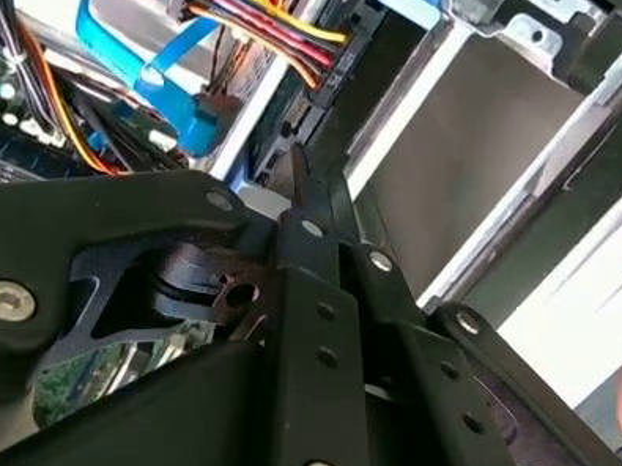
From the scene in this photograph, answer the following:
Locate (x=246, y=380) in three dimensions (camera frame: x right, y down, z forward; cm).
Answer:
(-0.9, 2.0, 8.6)

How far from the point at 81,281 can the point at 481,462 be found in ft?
0.202

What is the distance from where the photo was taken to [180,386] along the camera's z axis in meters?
0.079

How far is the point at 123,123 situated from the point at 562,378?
1.234 ft

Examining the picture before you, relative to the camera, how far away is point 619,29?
0.165 meters

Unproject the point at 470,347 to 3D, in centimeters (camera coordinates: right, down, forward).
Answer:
(2.9, 2.1, 11.8)

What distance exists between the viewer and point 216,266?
119 mm

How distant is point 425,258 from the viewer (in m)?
0.264

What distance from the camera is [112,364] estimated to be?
1.112 ft

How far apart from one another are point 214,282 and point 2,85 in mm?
242

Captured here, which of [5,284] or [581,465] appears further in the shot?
[581,465]

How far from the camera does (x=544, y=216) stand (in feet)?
0.618

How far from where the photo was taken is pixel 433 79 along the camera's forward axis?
0.182 meters

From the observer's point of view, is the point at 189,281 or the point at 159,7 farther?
the point at 159,7

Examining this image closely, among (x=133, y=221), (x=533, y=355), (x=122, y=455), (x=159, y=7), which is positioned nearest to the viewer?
(x=122, y=455)

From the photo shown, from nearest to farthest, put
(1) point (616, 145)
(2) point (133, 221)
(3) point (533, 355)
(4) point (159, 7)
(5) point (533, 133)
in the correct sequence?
(2) point (133, 221) < (1) point (616, 145) < (5) point (533, 133) < (4) point (159, 7) < (3) point (533, 355)

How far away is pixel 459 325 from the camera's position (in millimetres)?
124

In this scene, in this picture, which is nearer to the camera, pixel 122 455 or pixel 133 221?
pixel 122 455

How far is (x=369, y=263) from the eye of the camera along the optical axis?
0.438ft

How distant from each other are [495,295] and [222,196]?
11.2 centimetres

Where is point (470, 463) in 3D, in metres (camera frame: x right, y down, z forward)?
(0.020, 0.029, 0.079)

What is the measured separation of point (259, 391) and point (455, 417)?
0.090 feet
